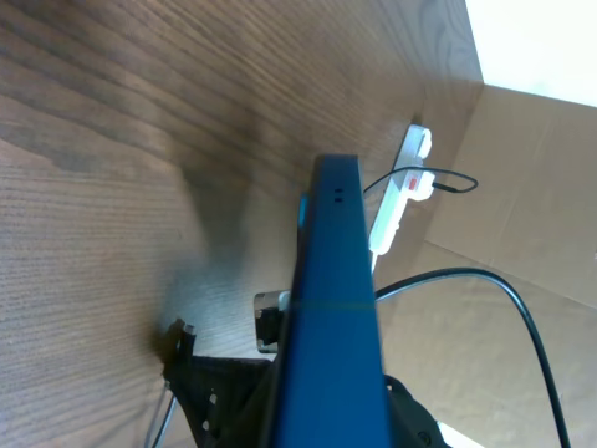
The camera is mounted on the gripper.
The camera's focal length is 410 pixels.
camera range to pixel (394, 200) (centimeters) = 61.1
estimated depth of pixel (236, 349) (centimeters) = 41.3
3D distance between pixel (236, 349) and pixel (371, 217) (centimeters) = 29.8
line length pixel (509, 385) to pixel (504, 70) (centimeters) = 71.2
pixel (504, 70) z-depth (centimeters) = 84.0
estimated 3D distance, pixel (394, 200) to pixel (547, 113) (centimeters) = 55.2
